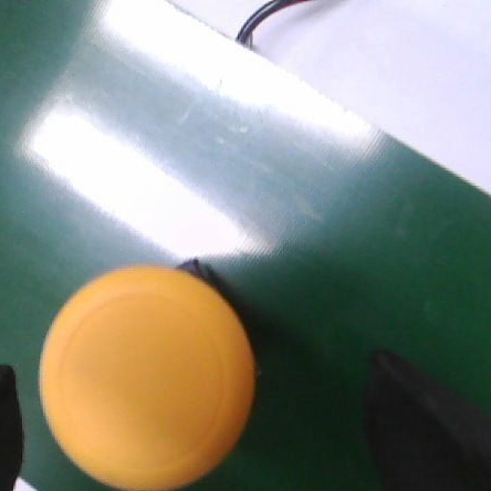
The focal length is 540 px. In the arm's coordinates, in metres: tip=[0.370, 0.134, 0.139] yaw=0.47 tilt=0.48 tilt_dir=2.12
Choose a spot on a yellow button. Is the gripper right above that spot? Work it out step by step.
Yellow button: at (148, 376)
Going straight down, the gripper lands at: (200, 401)
Error right in the image ≈ -0.008 m
Error up in the image ≈ 0.008 m
Image right, in the arm's axes = (cos(yaw), sin(yaw)) = (cos(0.47), sin(0.47)) = (0.892, 0.453)
Image up, in the arm's axes = (-sin(yaw), cos(yaw)) = (-0.453, 0.892)
Move = error right × image right + error up × image up = -0.008 × (0.892, 0.453) + 0.008 × (-0.453, 0.892) = (-0.011, 0.004) m
Goal = tip + move = (0.370, 0.134) + (-0.011, 0.004) = (0.359, 0.138) m
Length of the move = √((-0.011)² + 0.004²) = 0.012 m
Lined up (within 0.02 m)? 0.012 < 0.02, so yes
